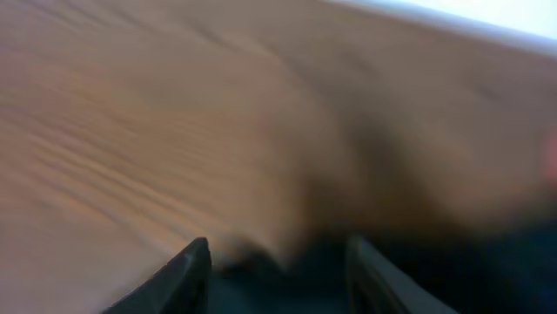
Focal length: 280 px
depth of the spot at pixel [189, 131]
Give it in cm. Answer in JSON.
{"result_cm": 27.0}
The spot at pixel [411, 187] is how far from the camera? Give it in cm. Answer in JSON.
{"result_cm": 26.3}
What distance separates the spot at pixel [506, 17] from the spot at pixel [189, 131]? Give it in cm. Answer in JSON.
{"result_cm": 39.8}
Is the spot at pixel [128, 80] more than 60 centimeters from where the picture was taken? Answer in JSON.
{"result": false}
